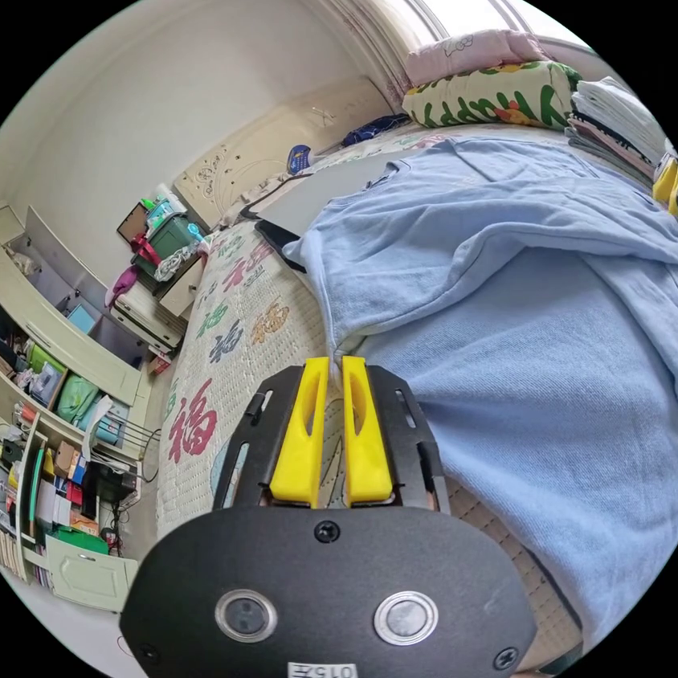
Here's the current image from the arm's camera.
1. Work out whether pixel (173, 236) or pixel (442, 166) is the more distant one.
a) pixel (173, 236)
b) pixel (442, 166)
a
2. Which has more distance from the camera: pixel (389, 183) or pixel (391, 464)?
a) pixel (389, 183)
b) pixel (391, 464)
a
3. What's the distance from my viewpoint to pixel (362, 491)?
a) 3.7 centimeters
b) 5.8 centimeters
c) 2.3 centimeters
b
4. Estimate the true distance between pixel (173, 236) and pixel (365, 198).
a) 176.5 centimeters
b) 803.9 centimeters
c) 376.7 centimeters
a
